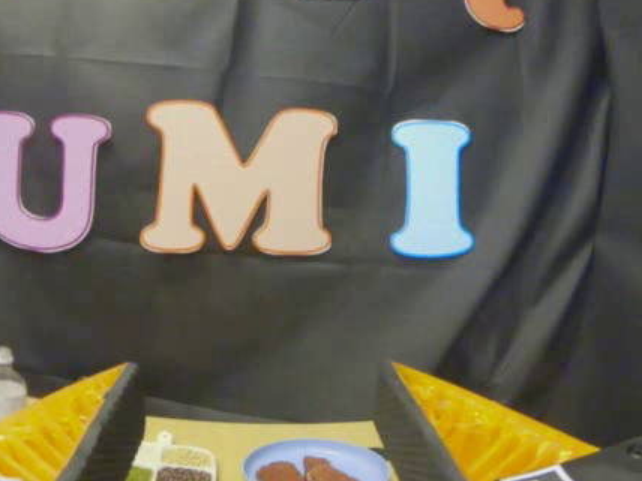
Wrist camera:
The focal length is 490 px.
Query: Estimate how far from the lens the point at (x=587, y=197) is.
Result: Roughly 91.5 cm.
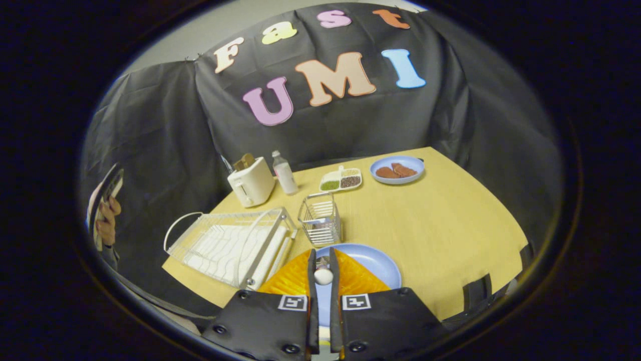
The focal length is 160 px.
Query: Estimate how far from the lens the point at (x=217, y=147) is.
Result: Roughly 99.8 cm.
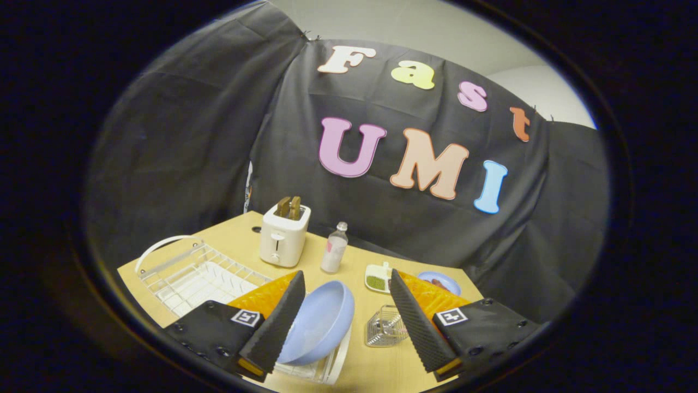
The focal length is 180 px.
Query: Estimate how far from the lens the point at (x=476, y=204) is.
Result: Roughly 75.3 cm.
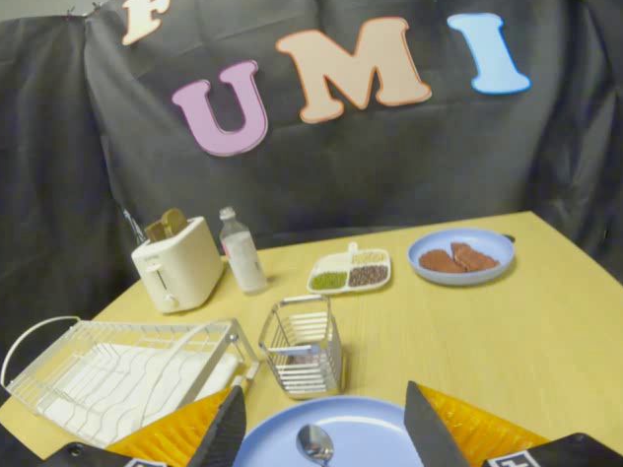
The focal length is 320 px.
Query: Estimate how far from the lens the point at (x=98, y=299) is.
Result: Roughly 94.8 cm.
